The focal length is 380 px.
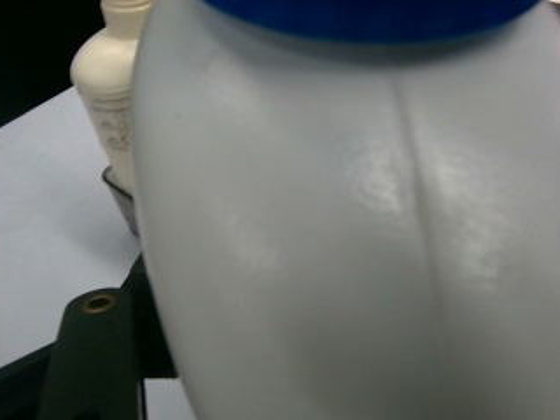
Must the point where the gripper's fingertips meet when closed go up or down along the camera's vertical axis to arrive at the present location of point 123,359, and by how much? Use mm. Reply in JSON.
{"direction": "down", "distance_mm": 17}

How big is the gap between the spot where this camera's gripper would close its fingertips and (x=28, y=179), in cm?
40.8

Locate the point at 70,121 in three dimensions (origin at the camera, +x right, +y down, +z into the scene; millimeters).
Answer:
(-264, -112, 470)

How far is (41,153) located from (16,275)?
0.546ft

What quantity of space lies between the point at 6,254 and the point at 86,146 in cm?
15.4

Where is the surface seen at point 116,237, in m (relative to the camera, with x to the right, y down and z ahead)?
(-0.157, 0.026, 0.360)

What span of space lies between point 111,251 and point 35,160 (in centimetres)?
17.3

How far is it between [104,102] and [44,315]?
0.195 meters

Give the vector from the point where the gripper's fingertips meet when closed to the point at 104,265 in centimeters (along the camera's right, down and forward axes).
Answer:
(-16.5, 4.4, 22.8)

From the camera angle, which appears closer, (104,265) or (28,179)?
(104,265)

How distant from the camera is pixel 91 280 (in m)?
0.330

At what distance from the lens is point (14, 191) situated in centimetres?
39.5

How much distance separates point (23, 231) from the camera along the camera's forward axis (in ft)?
1.189

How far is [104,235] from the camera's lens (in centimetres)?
36.0

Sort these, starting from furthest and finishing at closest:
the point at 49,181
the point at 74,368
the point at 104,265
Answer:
1. the point at 49,181
2. the point at 104,265
3. the point at 74,368

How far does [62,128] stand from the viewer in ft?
1.513

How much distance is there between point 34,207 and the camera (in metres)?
0.381

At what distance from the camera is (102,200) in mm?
388

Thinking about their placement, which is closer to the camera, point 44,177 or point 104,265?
point 104,265

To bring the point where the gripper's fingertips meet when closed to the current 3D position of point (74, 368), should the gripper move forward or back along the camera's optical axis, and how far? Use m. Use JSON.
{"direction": "back", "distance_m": 0.056}

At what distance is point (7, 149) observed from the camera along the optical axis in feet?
1.430

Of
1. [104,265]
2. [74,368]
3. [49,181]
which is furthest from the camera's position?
[49,181]

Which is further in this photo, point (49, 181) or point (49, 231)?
point (49, 181)

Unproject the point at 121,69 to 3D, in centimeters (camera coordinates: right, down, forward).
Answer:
(-9.5, -8.4, 22.3)

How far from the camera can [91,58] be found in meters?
0.224

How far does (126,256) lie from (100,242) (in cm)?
3.3

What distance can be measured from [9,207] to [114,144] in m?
0.214
